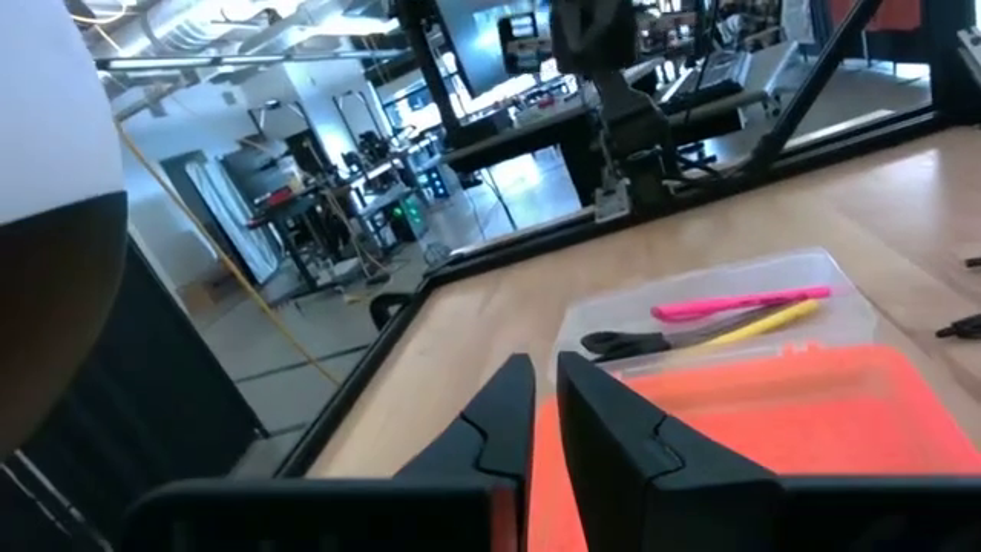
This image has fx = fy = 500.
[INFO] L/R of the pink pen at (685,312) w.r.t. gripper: right
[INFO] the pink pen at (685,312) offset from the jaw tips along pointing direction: 31.1 centimeters
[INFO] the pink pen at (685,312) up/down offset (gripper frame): down 12.1 centimeters
